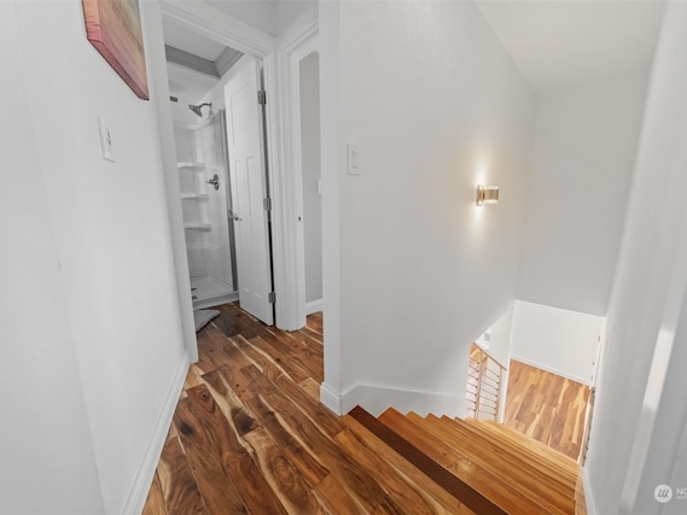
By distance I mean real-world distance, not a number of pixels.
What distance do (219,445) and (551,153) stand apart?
4173 millimetres

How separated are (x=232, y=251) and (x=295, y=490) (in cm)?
274

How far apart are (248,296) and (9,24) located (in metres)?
2.35

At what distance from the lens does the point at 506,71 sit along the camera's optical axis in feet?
8.04

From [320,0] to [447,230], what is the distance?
58.4 inches

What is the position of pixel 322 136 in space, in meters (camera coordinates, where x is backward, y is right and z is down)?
(-1.25, -0.09, -0.54)

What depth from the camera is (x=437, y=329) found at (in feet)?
6.98

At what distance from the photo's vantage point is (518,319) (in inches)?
210

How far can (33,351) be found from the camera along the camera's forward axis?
576mm

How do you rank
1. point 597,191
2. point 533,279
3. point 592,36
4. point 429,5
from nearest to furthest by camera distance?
point 429,5 < point 592,36 < point 597,191 < point 533,279

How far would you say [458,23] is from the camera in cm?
173

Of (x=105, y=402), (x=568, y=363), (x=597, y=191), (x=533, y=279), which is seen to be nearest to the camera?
(x=105, y=402)

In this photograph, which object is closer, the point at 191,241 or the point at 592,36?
the point at 592,36

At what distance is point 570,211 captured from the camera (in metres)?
3.16

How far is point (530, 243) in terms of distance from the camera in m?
3.53

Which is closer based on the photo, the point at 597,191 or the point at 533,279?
the point at 597,191

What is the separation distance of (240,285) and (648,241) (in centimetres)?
289

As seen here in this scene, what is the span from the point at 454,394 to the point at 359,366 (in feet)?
5.71

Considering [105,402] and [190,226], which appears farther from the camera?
[190,226]

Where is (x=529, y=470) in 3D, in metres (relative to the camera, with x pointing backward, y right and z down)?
(-1.37, 0.96, 1.10)

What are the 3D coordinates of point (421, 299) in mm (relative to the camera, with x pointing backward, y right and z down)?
(-1862, 543, 289)

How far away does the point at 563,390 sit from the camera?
15.4ft

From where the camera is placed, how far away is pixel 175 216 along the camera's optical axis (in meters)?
1.70
